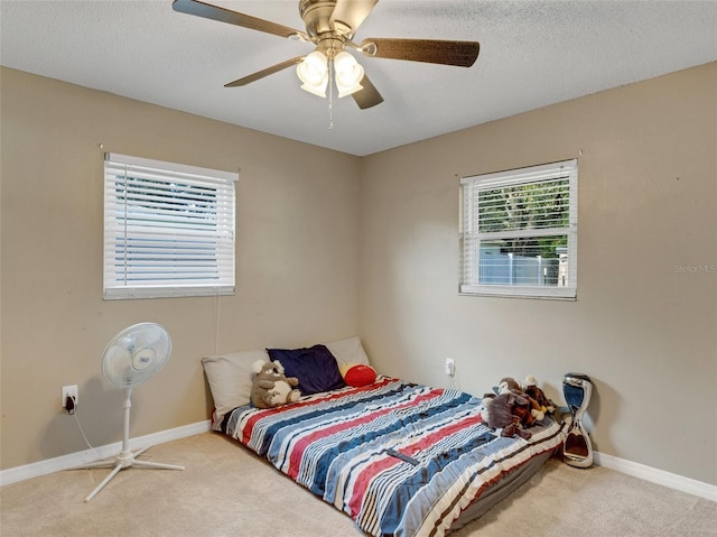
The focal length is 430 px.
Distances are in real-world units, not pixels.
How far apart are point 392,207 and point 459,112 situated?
1.15m

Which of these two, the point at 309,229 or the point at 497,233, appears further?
the point at 309,229

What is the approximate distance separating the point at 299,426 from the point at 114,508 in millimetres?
1047

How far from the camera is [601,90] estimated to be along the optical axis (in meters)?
2.72

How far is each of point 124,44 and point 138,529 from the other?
2.40m

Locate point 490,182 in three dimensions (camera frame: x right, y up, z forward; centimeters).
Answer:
(103, 68, 336)

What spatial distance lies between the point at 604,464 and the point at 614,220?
5.05 feet

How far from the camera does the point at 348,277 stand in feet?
14.0

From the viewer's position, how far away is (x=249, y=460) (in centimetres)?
277

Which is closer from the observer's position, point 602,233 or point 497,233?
point 602,233

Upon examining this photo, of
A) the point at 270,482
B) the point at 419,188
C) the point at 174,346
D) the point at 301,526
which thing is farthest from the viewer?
the point at 419,188

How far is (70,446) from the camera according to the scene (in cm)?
266

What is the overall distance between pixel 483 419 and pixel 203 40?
2740 millimetres

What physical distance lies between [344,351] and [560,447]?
1931 mm

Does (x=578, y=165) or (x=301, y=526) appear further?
(x=578, y=165)

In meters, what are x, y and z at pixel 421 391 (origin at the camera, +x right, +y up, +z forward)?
(0.51, -0.99, 3.46)

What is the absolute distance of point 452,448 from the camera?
2.40m

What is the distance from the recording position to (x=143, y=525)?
6.78 ft

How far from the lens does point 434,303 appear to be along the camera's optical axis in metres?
3.67

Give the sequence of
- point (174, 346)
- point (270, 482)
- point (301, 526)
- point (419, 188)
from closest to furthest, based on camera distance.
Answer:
point (301, 526), point (270, 482), point (174, 346), point (419, 188)

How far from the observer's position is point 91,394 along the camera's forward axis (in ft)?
9.05

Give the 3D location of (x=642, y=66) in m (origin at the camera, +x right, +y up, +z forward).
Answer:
(1.60, 1.13, 2.41)

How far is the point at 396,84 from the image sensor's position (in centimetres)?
268
